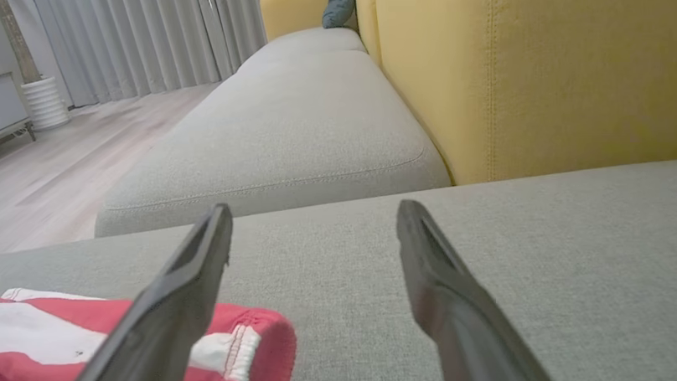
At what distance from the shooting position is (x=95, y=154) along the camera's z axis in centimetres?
216.5

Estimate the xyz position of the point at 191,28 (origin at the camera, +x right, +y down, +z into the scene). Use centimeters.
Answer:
(-128.6, -141.6, 349.6)

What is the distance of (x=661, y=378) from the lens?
0.199 m

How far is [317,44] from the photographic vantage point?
1.780 m

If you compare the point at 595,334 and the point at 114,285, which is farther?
the point at 114,285

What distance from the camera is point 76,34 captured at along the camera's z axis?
11.358ft

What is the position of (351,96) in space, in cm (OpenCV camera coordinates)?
(2.6, -19.4, 85.4)

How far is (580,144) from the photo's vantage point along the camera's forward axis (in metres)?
0.507

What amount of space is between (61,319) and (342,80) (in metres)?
0.841

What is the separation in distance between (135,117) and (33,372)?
9.956 feet

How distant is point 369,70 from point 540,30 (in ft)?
2.324

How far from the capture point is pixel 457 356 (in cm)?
7.4

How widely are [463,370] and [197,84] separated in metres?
3.984

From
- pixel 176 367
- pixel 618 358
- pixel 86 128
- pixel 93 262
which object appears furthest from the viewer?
pixel 86 128

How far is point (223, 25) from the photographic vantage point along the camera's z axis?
3.500 m

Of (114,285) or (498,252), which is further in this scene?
(114,285)

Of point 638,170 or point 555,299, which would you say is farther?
point 638,170

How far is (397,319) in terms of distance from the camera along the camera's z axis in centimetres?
25.0

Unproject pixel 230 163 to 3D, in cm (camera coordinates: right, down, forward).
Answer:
(-16.8, -4.2, 63.4)

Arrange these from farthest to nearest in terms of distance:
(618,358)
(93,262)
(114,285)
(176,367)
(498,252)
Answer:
(93,262), (114,285), (498,252), (618,358), (176,367)

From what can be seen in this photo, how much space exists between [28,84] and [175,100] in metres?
1.038

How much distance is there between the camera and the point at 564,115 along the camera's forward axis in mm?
492

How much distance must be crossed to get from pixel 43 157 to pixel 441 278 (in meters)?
2.829
